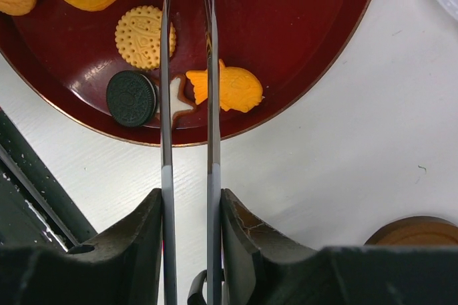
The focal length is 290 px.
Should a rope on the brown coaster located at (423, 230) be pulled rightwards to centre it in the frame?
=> No.
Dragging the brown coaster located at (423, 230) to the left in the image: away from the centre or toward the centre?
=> Toward the centre.
